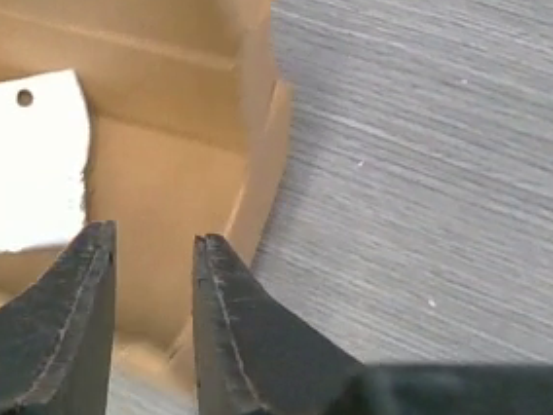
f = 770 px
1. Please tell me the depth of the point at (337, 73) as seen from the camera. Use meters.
Roughly 0.288 m.
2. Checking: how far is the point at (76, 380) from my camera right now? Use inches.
About 3.3 in.
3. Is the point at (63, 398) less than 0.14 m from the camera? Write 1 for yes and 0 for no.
1
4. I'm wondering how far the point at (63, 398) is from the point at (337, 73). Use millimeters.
About 228 mm apart.
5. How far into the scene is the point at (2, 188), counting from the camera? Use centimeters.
Close to 27.0 cm.
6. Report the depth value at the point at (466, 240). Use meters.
Approximately 0.265 m.
